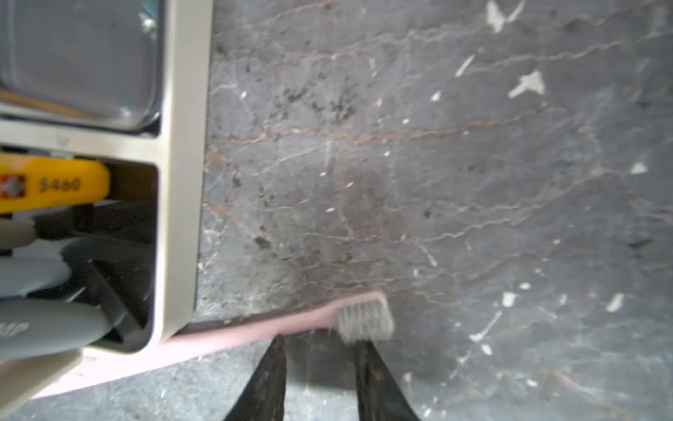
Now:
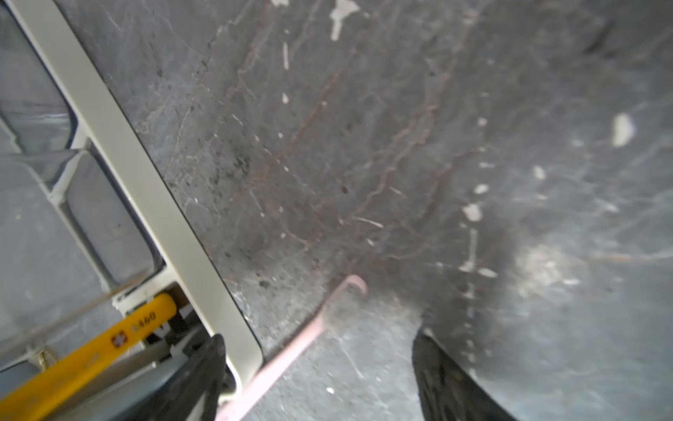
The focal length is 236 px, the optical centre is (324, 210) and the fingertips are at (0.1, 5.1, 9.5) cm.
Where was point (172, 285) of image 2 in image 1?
[136, 165]
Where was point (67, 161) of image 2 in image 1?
out of view
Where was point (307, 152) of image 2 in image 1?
[419, 157]
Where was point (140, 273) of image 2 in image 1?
[91, 112]
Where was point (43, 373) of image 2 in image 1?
out of view
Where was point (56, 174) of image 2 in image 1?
out of view
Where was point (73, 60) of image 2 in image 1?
out of view
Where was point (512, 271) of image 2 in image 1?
[502, 357]
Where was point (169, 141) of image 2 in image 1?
[263, 7]
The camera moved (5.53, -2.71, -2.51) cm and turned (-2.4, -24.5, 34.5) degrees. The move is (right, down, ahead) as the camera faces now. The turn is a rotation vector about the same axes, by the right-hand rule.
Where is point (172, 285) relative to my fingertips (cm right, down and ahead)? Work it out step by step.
In image 1: (136, 165)
Lens distortion: small
Corrected for the turn = (136, 165) rotated by (2.4, 24.5, -34.5) degrees = (264, 231)
Disparity in x = 264 − 172 = 92 px
Pixels from centre = 264 − 324 = -60 px
Depth = (focal length × move right − pixels from centre × move ahead) ÷ disparity = (236 × 5.53 − (-60) × (-2.51)) ÷ 92 = (1305.08 − 150.6) ÷ 92 = 1154.48 ÷ 92 = 12.5 cm
Right of the camera ≈ -8.0 cm
Down from the camera ≈ 3.7 cm
From the fingertips = (right, down, depth) − fingertips = (-8.0, 3.7, 12.5) − (0.1, 5.1, 9.5) = (-8.1, -1.4, 3.0) cm
Between the fingers? no
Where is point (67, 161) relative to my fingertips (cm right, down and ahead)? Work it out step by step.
In image 1: out of view, so can't triangulate
Depth ≈ 11.5 cm
Right of the camera = (x − centre x) × depth ÷ focal length = (67 − 324) × 11.5 ÷ 236 = -12.5 cm
Down from the camera = (y − centre y) × depth ÷ focal length = (161 − 210) × 11.5 ÷ 236 = -2.4 cm
From the fingertips = (right, down, depth) − fingertips = (-12.5, -2.4, 11.5) − (0.1, 5.1, 9.5) = (-12.6, -7.5, 2.0) cm
Between the fingers? no
